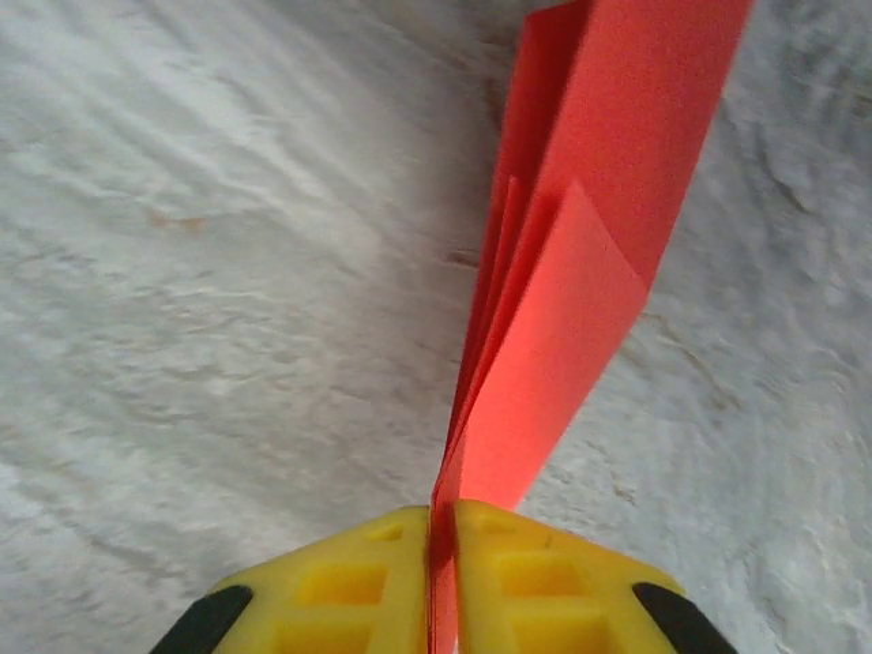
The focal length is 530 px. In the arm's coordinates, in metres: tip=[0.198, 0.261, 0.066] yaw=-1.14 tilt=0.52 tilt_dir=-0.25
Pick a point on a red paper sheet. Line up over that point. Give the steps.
Red paper sheet: pixel (619, 78)
Going straight down, the gripper lands at: (375, 451)
Error right in the image ≈ 0.068 m
Error up in the image ≈ 0.102 m
Image right, in the arm's axes = (cos(yaw), sin(yaw)) = (cos(-1.14), sin(-1.14)) = (0.418, -0.909)
Image up, in the arm's axes = (-sin(yaw), cos(yaw)) = (0.909, 0.418)
Move = error right × image right + error up × image up = 0.068 × (0.418, -0.909) + 0.102 × (0.909, 0.418) = (0.121, -0.019) m
Target = tip + move = (0.198, 0.261) + (0.121, -0.019) = (0.319, 0.242) m
Length of the move = √(0.121² + (-0.019)²) = 0.122 m
Lined up already (within 0.02 m)? 0.122 ≥ 0.02, so no
